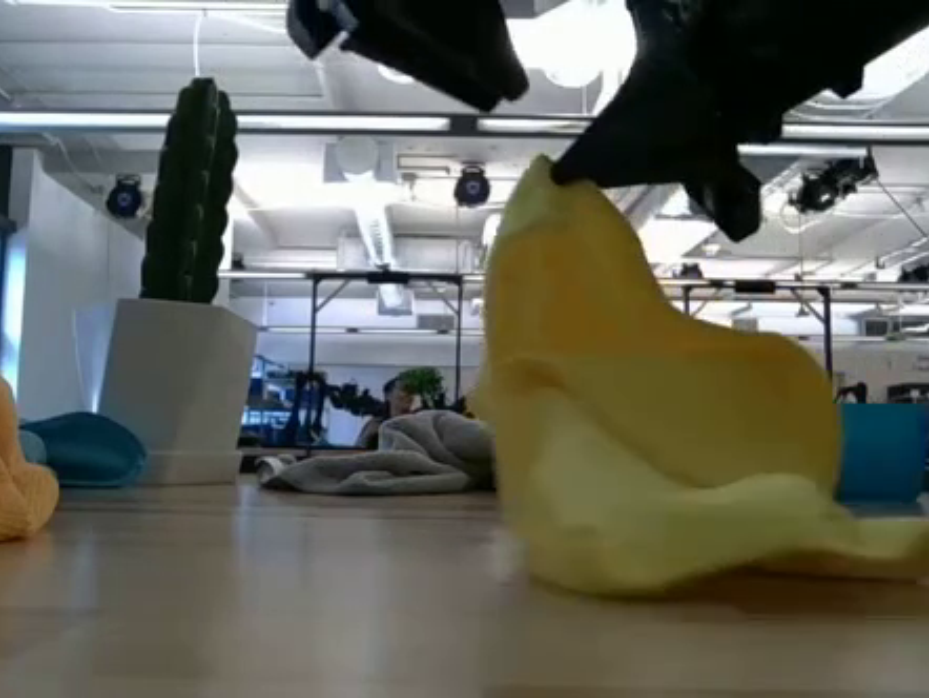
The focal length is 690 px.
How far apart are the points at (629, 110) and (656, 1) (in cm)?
7.3
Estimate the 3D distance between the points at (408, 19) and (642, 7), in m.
0.165
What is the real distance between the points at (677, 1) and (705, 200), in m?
0.112
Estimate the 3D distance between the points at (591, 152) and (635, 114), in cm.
2.6
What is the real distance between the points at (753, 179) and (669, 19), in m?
0.094
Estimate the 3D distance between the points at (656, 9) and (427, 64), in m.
0.135
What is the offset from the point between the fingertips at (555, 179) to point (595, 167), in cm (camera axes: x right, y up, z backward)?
1.7, 0.2, 1.3
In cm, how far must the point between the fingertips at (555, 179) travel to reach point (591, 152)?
2.3
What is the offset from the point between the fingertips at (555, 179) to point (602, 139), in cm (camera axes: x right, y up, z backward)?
1.9, 1.5, 1.6
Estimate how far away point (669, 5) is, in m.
0.350
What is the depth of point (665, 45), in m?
0.309
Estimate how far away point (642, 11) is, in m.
0.369
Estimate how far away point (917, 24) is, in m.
0.309
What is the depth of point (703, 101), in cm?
30.1
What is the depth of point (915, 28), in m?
0.311
